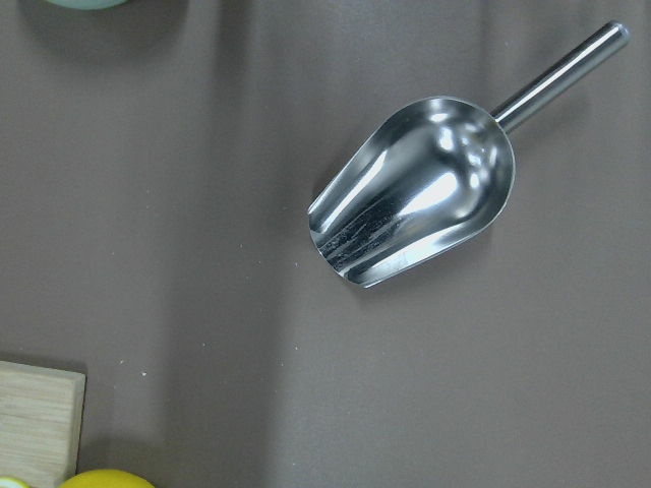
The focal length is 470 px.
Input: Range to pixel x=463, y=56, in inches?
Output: Roughly 13.8 inches.
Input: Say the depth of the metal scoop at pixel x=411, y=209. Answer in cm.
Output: The camera is 32.6 centimeters from the metal scoop at pixel x=411, y=209.
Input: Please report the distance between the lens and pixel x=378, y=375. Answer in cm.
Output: I'd estimate 35.2 centimeters.
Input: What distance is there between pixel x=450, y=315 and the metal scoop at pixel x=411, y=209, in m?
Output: The distance is about 0.087 meters.
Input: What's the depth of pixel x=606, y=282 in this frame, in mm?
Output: 344 millimeters or so.
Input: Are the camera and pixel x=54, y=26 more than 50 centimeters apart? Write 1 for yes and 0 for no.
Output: 0
